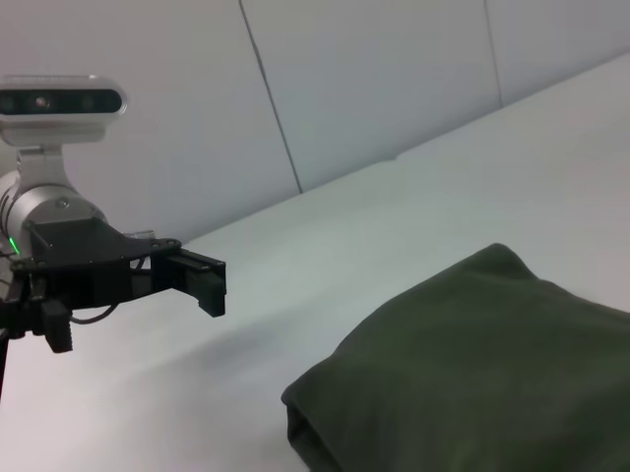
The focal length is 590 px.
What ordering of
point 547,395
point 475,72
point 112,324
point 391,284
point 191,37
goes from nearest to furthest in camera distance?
point 547,395, point 391,284, point 112,324, point 191,37, point 475,72

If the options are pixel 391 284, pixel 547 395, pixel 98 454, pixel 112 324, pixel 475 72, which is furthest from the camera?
pixel 475 72

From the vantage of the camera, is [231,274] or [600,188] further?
[231,274]

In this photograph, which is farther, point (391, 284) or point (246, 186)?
point (246, 186)

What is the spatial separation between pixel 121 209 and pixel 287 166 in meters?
0.252

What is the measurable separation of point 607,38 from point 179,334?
91.5cm

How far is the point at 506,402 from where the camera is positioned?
38.8 centimetres

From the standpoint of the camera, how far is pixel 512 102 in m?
1.042

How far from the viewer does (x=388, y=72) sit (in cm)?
93.7

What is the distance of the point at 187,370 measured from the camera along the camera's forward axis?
0.546 m

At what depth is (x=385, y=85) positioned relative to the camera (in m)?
0.941

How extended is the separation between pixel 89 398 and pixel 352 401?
26.5cm

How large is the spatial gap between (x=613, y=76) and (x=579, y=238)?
0.566m

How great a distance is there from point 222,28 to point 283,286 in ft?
1.310

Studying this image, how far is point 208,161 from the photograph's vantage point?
87.2cm

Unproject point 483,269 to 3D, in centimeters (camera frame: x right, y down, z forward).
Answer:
(14.7, 2.8, 53.8)

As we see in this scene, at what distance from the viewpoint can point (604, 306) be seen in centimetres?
44.3

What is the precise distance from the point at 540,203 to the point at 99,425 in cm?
48.2

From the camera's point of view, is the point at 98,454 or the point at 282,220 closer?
the point at 98,454

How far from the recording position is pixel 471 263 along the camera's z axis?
54.8 cm

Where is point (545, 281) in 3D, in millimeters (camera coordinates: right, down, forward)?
(186, 36, 495)

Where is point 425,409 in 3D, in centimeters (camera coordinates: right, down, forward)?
(7.1, 11.5, 40.3)

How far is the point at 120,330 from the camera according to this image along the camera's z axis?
0.664 meters
